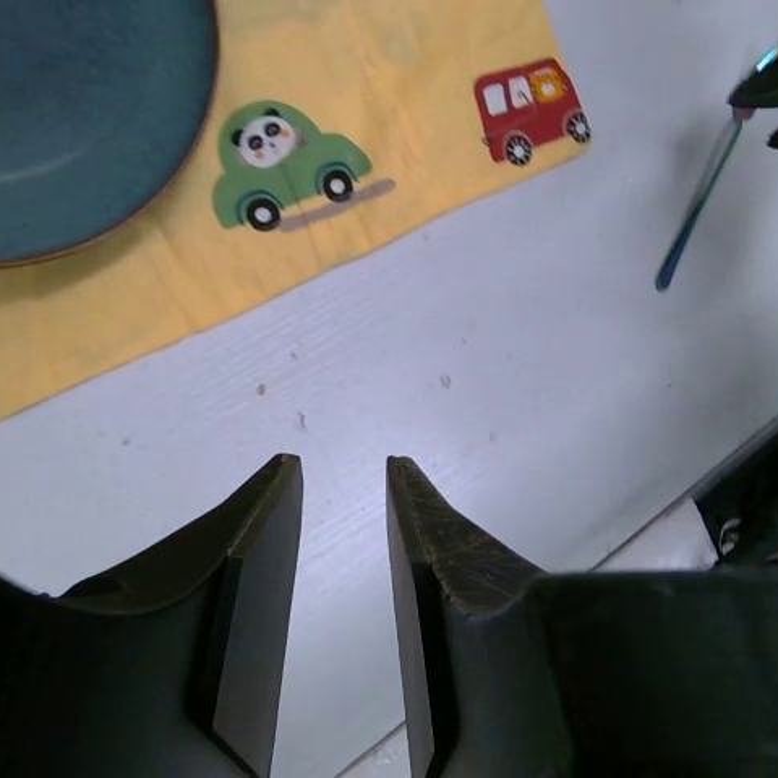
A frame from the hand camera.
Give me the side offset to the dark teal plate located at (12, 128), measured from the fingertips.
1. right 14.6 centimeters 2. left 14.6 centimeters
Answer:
2.
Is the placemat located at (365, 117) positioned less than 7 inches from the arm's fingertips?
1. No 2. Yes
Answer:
1.
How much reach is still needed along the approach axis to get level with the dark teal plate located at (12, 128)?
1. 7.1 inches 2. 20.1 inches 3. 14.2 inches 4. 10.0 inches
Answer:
1.
